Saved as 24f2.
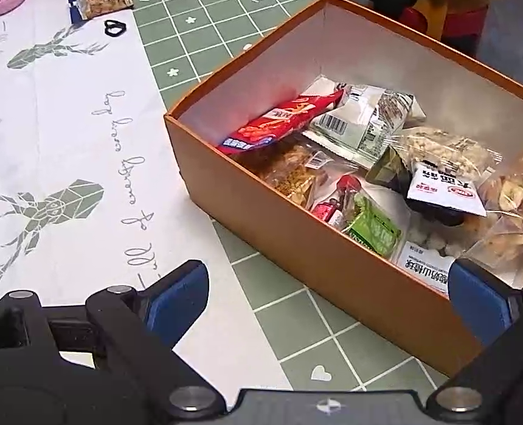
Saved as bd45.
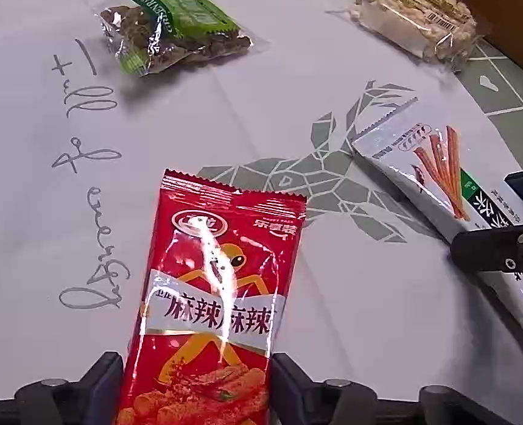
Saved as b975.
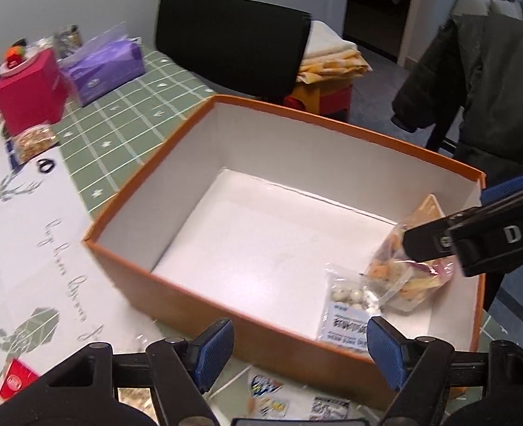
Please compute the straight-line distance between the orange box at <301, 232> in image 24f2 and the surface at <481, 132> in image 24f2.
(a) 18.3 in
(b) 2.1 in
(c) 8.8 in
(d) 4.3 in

c

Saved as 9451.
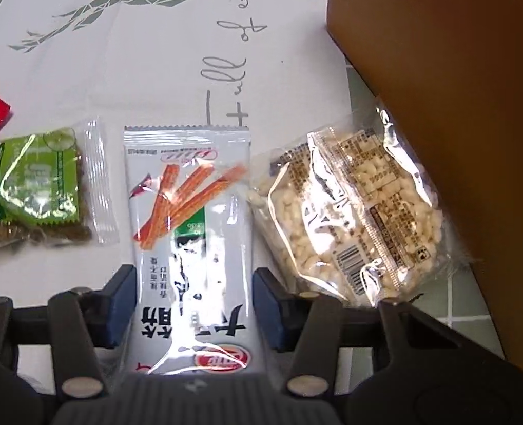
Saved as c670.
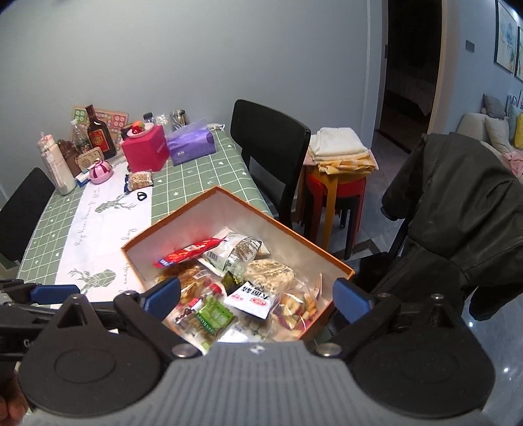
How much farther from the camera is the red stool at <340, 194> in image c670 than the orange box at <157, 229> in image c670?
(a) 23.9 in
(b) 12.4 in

a

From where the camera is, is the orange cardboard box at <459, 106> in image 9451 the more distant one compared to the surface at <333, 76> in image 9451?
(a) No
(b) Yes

a

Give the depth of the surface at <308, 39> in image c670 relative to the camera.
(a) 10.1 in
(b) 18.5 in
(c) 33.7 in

c

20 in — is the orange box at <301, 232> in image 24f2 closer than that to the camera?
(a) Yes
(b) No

a

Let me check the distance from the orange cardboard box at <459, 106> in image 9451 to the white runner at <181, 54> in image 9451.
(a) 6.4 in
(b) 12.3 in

a

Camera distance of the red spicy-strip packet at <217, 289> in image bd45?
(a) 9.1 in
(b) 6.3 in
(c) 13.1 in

b

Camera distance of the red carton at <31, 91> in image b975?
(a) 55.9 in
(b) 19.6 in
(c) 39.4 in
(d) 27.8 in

b

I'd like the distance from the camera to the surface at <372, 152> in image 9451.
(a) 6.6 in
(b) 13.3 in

a

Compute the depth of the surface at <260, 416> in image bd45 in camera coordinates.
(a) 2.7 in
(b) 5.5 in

b

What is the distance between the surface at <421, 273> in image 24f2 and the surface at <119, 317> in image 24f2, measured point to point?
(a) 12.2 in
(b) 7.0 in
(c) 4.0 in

a

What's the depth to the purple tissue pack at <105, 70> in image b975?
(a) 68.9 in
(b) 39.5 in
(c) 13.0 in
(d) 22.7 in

d

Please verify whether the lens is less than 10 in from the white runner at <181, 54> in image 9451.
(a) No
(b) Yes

b

